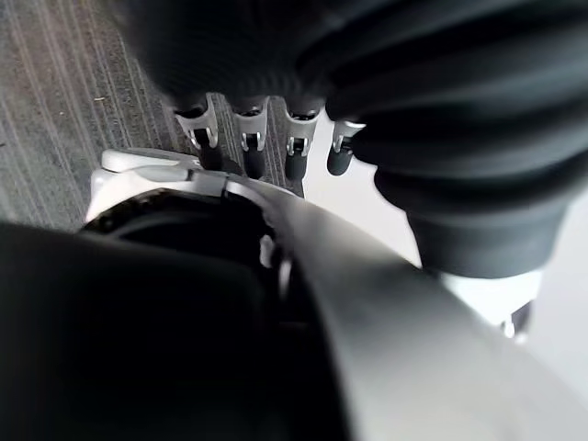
| measured depth of the point at [213, 71] | 3 inches. |
| the point at [288, 287] distance to camera | 3 inches. |
| sensor-to-point at [116, 147] distance | 22 inches. |
